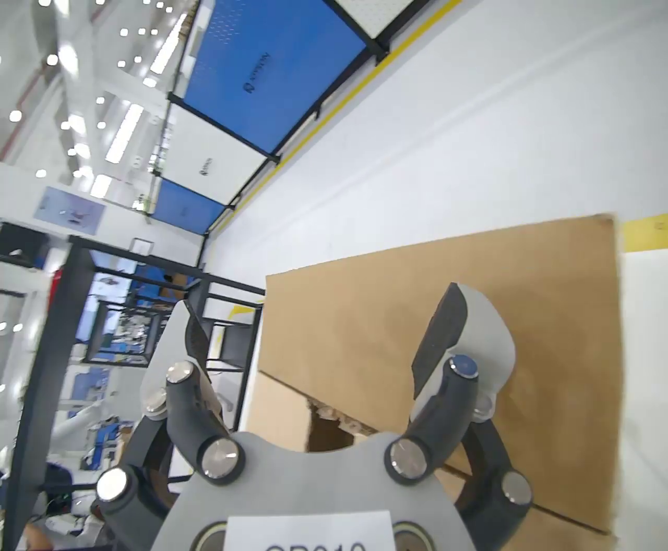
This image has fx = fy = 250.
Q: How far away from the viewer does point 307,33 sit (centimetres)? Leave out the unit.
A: 159.9
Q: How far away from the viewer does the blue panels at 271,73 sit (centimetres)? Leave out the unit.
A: 187.5
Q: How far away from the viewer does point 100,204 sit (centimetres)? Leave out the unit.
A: 308.6
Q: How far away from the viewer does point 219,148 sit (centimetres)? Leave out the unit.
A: 253.3
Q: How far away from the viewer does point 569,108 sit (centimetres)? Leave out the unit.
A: 74.7
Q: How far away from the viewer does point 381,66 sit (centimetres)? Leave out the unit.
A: 169.2
